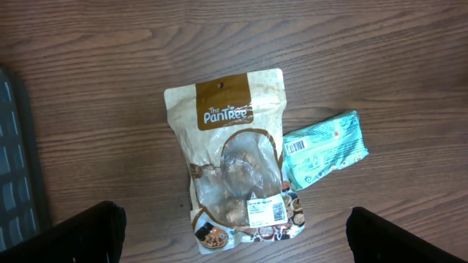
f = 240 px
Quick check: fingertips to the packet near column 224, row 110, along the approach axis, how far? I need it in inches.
~7.9 inches

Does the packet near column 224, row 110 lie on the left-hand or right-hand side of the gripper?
left

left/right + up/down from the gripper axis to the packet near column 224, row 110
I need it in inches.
left: 0.5 inches, down: 1.3 inches

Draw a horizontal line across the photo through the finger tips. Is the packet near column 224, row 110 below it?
no

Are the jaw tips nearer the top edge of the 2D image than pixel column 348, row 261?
yes

